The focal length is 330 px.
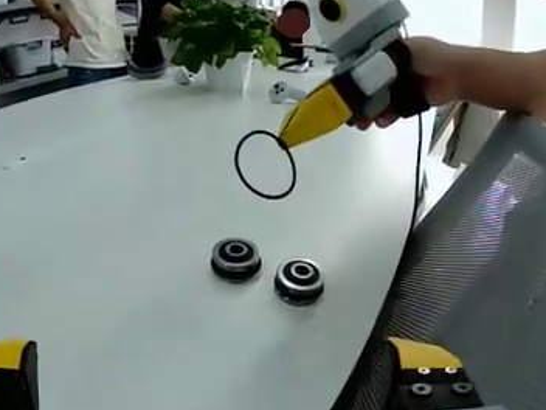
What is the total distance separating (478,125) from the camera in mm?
838

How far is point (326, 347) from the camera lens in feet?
0.753

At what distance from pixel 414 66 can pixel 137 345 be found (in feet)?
1.016

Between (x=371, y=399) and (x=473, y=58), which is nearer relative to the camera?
(x=371, y=399)

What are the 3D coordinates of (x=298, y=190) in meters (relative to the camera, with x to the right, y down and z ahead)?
(0.034, -0.020, 0.438)

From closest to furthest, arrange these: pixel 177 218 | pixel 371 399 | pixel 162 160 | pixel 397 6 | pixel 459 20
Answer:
pixel 371 399
pixel 397 6
pixel 177 218
pixel 162 160
pixel 459 20

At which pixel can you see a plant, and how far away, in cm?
[222,38], 83.2 cm

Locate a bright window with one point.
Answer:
(543, 20)

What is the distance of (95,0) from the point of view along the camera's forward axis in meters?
1.033

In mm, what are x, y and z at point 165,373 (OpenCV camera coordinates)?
(-69, 116, 193)

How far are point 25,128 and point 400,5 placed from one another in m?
0.804

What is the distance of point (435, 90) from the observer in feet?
0.842

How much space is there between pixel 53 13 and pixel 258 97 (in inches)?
36.94

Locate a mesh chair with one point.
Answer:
(539, 284)

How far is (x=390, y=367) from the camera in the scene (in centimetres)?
9.7

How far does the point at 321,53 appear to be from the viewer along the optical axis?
2124 millimetres

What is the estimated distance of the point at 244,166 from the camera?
48.8 cm

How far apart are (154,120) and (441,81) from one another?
1.939 feet

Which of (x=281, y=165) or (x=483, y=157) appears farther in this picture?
(x=281, y=165)

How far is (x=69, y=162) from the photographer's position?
0.456m
